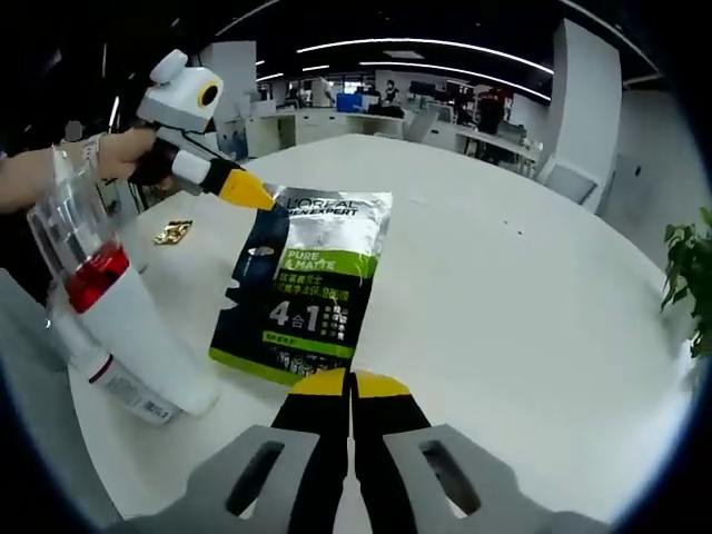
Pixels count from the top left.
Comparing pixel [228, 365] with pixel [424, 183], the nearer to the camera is pixel [228, 365].
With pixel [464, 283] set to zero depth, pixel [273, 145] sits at 279.1 centimeters.
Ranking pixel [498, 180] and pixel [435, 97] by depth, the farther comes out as pixel [435, 97].
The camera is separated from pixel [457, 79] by 325.1 centimeters.
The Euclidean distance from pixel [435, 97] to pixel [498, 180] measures 462.9 centimeters.
